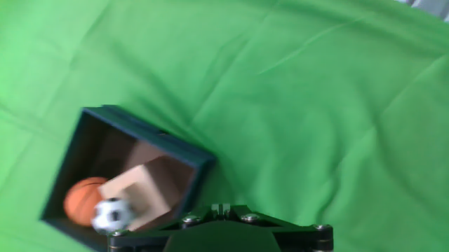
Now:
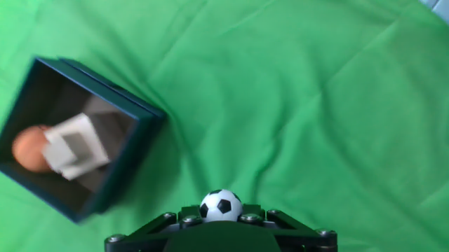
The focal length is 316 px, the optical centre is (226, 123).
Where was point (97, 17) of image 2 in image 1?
[139, 62]
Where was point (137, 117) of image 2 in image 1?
[195, 164]
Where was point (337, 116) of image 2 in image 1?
[393, 149]
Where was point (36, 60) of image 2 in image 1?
[83, 112]
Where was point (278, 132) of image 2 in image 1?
[333, 169]
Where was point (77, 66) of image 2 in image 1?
[122, 113]
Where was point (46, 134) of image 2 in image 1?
[101, 188]
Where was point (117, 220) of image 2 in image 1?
out of view
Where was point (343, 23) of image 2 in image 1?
[391, 56]
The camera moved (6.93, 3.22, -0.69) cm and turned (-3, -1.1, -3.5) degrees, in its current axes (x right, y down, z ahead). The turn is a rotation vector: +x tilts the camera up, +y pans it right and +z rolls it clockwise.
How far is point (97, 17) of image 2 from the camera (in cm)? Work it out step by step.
Same point in image 1: (139, 62)
Lens distortion: small
Corrected for the turn = (139, 62) rotated by (3, 1.1, 3.5) degrees = (149, 40)
Disparity in x = 149 - 97 = 52 px
Pixels from centre = 149 - 226 = -77 px
Depth = (focal length * move right - pixels from centre * move ahead) / disparity = (316 * 6.93 - (-77) * (-0.69)) / 52 = (2189.88 - 53.13) / 52 = 2136.75 / 52 = 41.1 cm
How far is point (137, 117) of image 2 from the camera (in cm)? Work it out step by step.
Same point in image 1: (195, 164)
Lens distortion: small
Corrected for the turn = (195, 164) rotated by (3, 1.1, 3.5) degrees = (199, 145)
Disparity in x = 199 - 137 = 62 px
Pixels from centre = 199 - 226 = -27 px
Depth = (focal length * move right - pixels from centre * move ahead) / disparity = (316 * 6.93 - (-27) * (-0.69)) / 62 = (2189.88 - 18.63) / 62 = 2171.25 / 62 = 35.0 cm
